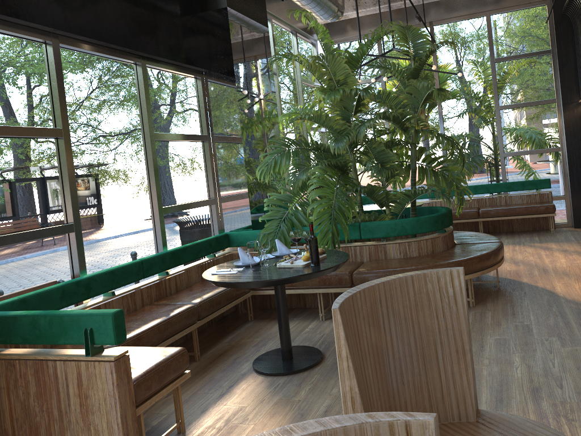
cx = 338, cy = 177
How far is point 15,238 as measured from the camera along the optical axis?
10.7ft

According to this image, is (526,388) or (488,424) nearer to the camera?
(488,424)

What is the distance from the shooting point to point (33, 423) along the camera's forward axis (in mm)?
2601

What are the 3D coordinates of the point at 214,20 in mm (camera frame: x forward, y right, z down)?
(5505, -1362, -1721)

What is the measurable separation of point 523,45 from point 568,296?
5.18 m

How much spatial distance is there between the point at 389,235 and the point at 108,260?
8.26 feet

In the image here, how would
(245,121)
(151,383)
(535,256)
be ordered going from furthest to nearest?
(535,256) > (245,121) > (151,383)

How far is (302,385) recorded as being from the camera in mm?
3363

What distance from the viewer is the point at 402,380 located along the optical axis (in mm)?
1327

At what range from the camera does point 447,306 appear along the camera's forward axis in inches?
54.4

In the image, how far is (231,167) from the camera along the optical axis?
18.2 ft

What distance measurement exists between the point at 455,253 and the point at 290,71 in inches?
178

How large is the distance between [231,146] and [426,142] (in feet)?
14.9

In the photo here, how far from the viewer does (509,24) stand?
28.1ft

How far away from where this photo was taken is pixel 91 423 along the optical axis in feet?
8.14

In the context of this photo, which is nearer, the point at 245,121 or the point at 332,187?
the point at 332,187

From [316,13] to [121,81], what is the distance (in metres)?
3.17

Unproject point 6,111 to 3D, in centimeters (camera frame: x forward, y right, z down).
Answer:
(335, -221, -44)

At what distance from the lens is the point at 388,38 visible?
6417 millimetres

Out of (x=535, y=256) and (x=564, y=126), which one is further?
(x=564, y=126)

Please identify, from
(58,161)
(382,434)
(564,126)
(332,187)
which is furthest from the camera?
(564,126)

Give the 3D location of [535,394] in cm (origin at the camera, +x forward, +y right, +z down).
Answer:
(290, 114, 125)

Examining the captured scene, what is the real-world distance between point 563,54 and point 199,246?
6501mm
